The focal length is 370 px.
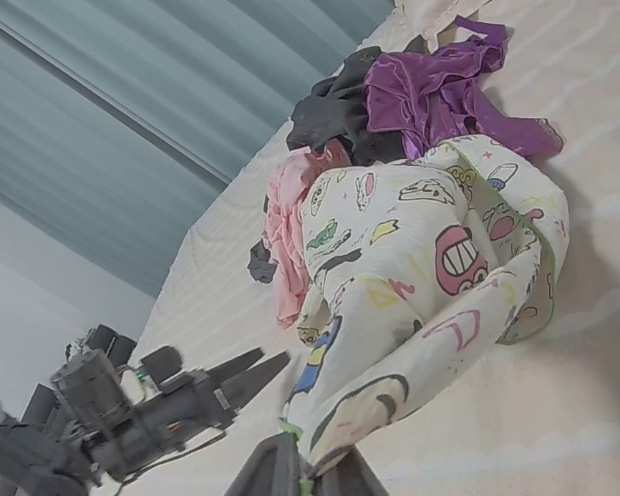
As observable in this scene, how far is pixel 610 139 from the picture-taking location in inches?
10.00

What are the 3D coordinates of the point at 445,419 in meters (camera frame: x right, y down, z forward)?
(0.103, 0.128, 0.255)

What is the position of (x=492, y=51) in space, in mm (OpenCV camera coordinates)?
(253, -268, 443)

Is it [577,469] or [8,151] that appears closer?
[577,469]

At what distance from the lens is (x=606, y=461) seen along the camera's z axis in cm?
15.4

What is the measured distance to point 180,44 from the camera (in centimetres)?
149.2

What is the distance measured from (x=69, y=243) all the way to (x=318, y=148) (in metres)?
2.931

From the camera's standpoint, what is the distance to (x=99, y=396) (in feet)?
0.975

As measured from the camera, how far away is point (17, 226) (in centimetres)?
250.3

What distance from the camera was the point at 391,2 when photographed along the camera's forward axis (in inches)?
51.13

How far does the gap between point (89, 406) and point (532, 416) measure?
0.358 metres

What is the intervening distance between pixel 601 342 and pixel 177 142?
79.28 inches

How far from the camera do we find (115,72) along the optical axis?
1612 mm

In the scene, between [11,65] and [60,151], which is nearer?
[11,65]

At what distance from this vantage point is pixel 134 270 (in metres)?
2.799

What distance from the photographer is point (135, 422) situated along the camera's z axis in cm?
31.0

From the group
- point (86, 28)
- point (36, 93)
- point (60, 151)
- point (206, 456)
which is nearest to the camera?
point (206, 456)

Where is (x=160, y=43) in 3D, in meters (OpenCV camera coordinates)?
(-0.682, -0.944, 1.494)

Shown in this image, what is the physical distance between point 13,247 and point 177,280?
2023 mm

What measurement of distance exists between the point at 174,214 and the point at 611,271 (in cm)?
233.1

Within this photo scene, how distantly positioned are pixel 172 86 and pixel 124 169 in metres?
0.688

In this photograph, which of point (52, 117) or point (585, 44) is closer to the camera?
point (585, 44)

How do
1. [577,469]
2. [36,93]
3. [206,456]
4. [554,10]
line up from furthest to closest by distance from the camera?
[36,93] > [206,456] > [554,10] > [577,469]
